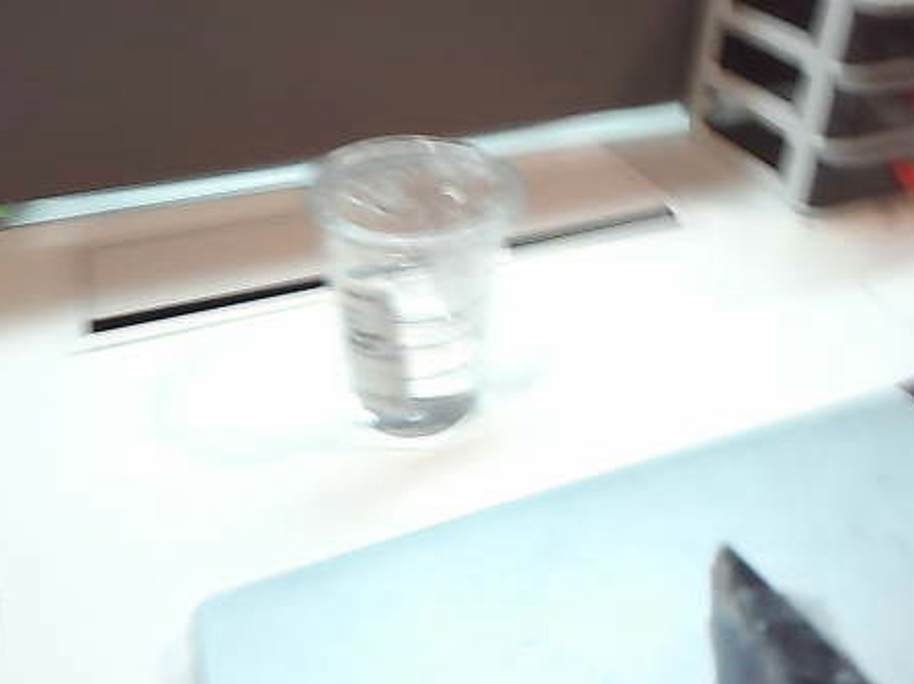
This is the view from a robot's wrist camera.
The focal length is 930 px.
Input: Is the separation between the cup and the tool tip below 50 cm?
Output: Yes
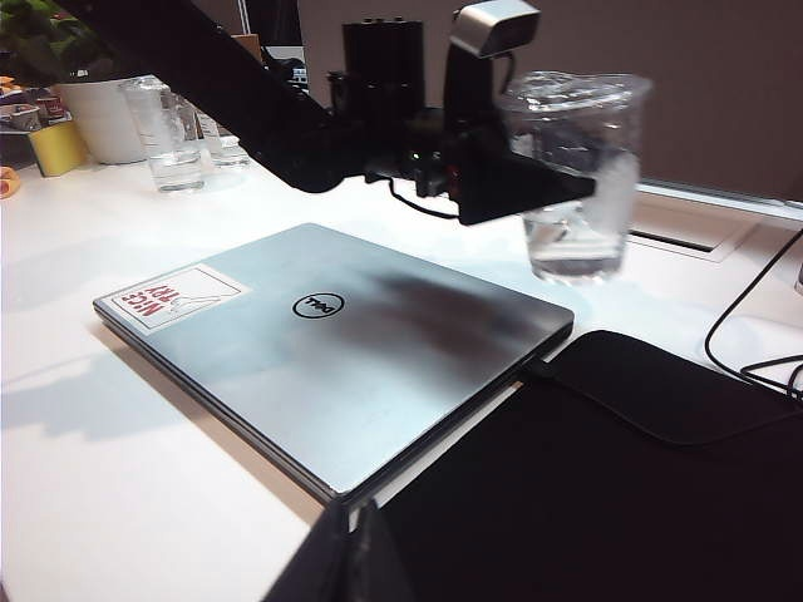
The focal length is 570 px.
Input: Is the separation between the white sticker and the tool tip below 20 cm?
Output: No
